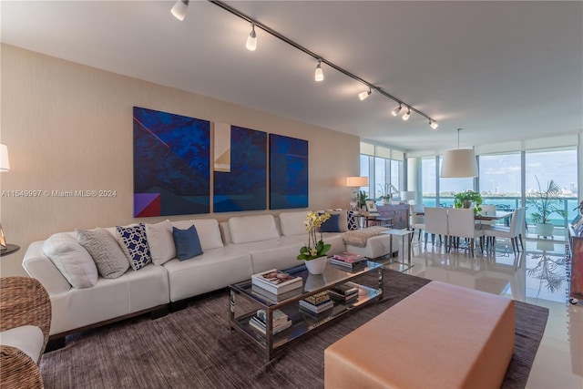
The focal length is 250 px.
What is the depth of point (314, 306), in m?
2.35
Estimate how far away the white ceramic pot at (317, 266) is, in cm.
242.2
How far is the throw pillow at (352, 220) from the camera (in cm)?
475.4
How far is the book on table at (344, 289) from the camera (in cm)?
268.9
